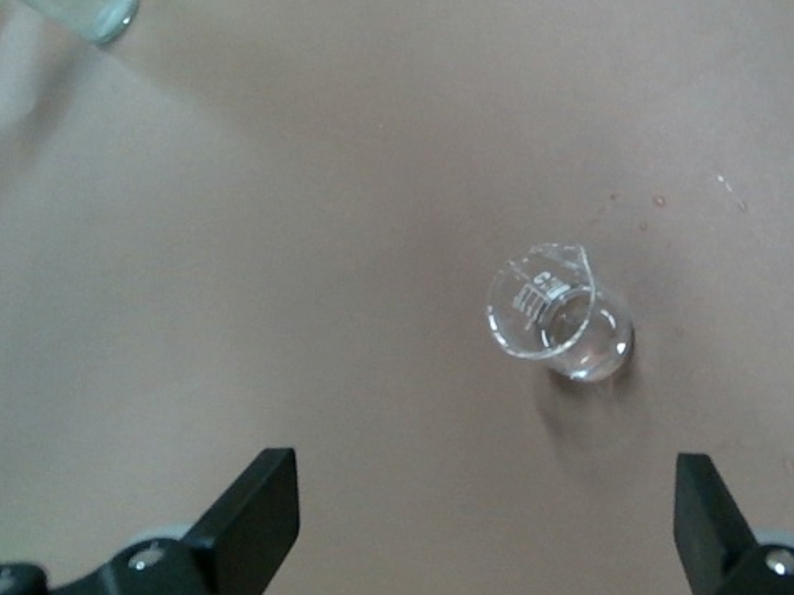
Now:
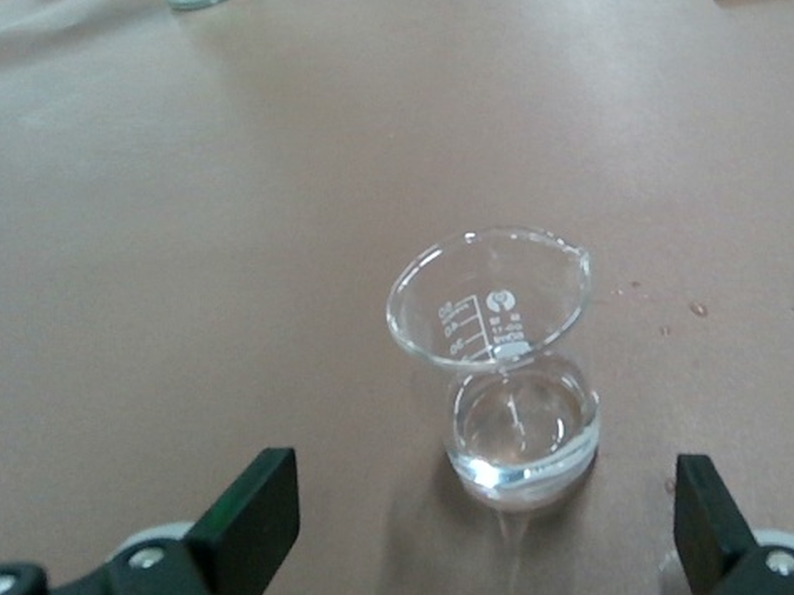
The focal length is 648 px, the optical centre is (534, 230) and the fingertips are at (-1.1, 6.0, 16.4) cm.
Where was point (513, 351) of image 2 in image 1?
[559, 292]
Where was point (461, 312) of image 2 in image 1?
[523, 295]
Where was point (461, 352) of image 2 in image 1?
[532, 310]
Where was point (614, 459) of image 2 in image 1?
[643, 328]
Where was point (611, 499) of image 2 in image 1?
[651, 351]
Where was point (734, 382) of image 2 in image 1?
[697, 250]
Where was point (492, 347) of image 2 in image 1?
[547, 296]
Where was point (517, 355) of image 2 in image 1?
[562, 293]
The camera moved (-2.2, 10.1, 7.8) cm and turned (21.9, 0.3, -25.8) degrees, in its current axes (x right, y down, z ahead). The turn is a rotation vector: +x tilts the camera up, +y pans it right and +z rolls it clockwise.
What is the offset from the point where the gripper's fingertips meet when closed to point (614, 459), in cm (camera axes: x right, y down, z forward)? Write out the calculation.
In image 1: (643, 328)
Lens distortion: small
Corrected for the turn = (643, 328) rotated by (-21.9, -0.3, 25.8) degrees = (533, 649)
Disparity in y = 649 - 459 = 190 px
Pixels from centre = 649 - 230 = 419 px
Depth = (focal length × move down - pixels from centre × move ahead) / disparity = (648 × 10.1 - 419 × 7.8) / 190 = (6544.8 - 3268.2) / 190 = 3276.6 / 190 = 17.2 cm
Right of the camera = (x - centre x) × depth / focal length = (614 - 534) × 17.2 / 648 = 2.1 cm
Down from the camera = (y - centre y) × depth / focal length = (459 - 230) × 17.2 / 648 = 6.1 cm
From the fingertips = (right, down, depth) - fingertips = (2.1, 6.1, 17.2) - (-1.1, 6.0, 16.4) = (3.2, 0.1, 0.8) cm
Between the fingers? maybe
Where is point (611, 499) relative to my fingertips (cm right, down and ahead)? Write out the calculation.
In image 1: (651, 351)
Lens distortion: small
Corrected for the turn = (651, 351) rotated by (-21.9, -0.3, 25.8) degrees = (530, 682)
Disparity in y = 682 - 499 = 183 px
Pixels from centre = 682 - 230 = 452 px
Depth = (focal length × move down - pixels from centre × move ahead) / disparity = (648 × 10.1 - 452 × 7.8) / 183 = (6544.8 - 3525.6) / 183 = 3019.2 / 183 = 16.5 cm
Right of the camera = (x - centre x) × depth / focal length = (611 - 534) × 16.5 / 648 = 2.0 cm
Down from the camera = (y - centre y) × depth / focal length = (499 - 230) × 16.5 / 648 = 6.8 cm
From the fingertips = (right, down, depth) - fingertips = (2.0, 6.8, 16.5) - (-1.1, 6.0, 16.4) = (3.1, 0.8, 0.1) cm
Between the fingers? maybe
